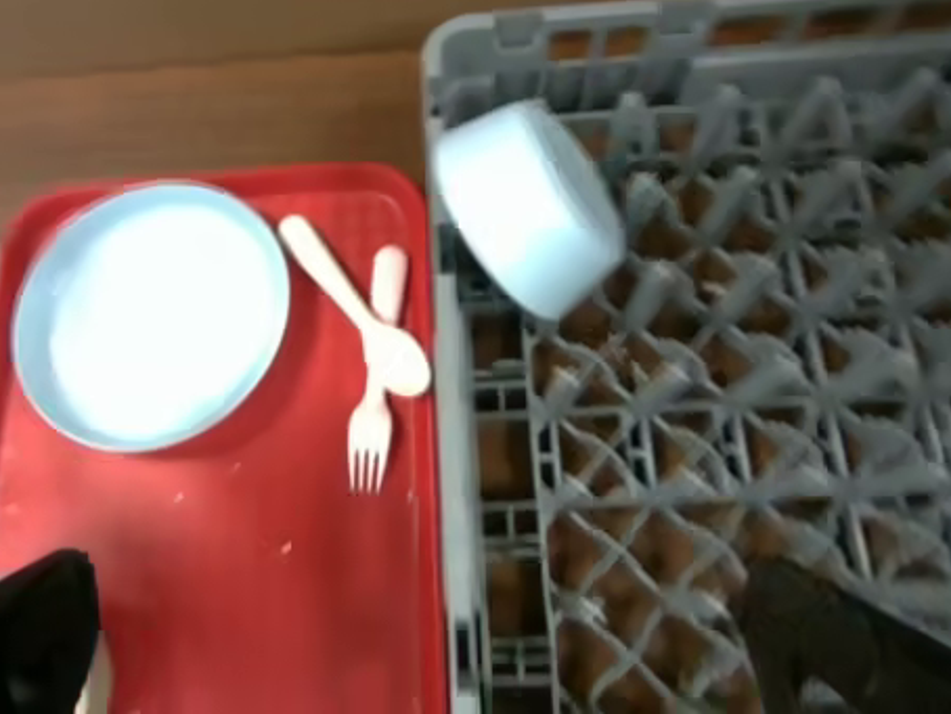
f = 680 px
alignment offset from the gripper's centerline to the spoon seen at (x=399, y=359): Left by 1.4 centimeters and down by 11.6 centimeters
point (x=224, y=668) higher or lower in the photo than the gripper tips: Lower
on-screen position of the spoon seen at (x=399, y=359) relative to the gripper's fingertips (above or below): Above
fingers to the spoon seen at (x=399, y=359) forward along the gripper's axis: 30.4 centimeters
